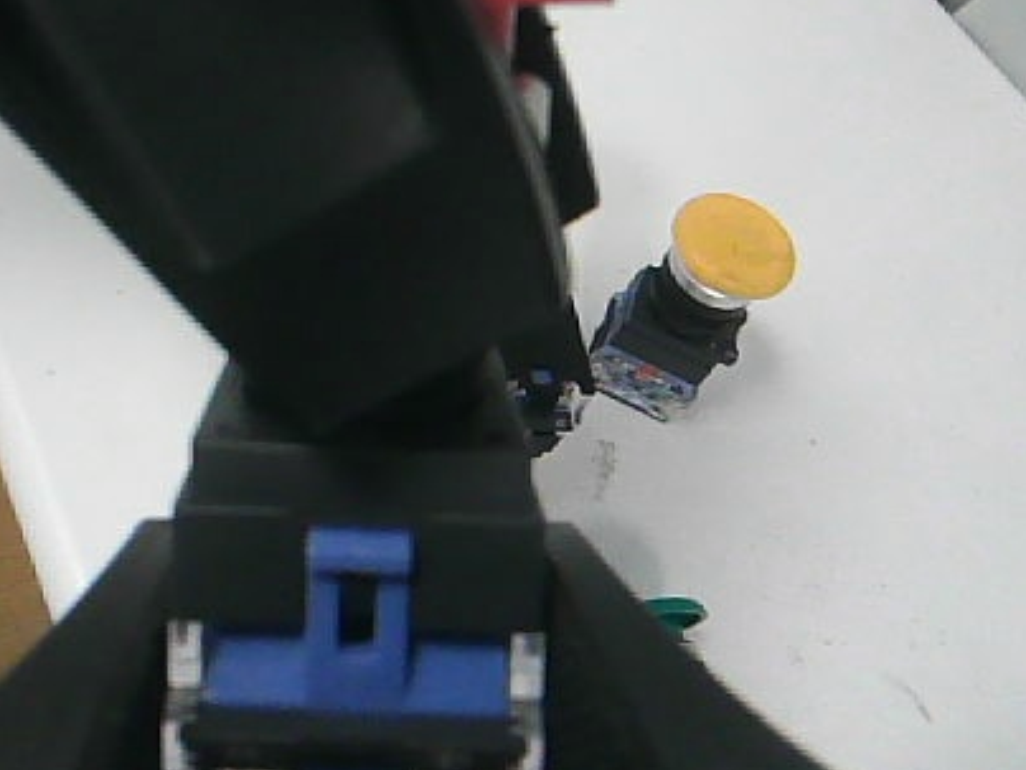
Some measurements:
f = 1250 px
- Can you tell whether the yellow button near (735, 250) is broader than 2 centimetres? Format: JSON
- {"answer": true}
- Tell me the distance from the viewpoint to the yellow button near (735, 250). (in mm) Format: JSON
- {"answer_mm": 385}
